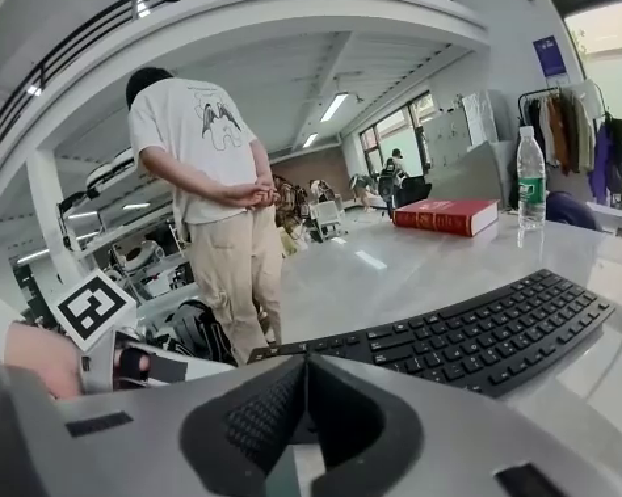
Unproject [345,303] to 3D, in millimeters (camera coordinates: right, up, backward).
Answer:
(57, -89, -310)

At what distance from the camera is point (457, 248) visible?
359 millimetres

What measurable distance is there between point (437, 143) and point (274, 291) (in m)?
3.111

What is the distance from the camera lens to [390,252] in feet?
1.462

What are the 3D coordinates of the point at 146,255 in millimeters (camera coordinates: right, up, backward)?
(-1513, -40, -1510)

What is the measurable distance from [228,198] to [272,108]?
3.146m

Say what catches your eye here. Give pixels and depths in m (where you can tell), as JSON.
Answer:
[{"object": "keyboard", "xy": [475, 328], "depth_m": 0.159}, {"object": "water bottle", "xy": [530, 177]}, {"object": "red book", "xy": [449, 217], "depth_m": 0.425}]

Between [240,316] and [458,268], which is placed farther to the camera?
[240,316]

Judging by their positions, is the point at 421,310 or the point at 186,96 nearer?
the point at 421,310

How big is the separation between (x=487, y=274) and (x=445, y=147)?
3034 mm

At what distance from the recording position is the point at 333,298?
13.14 inches

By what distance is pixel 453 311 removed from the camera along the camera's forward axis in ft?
0.638

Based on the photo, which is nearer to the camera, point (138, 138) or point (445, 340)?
point (445, 340)

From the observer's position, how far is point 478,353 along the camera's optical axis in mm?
133

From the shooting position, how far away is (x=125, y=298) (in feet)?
0.509

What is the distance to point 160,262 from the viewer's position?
1.574m

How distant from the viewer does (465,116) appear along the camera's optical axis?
1.862 metres

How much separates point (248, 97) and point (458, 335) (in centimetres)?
330.9
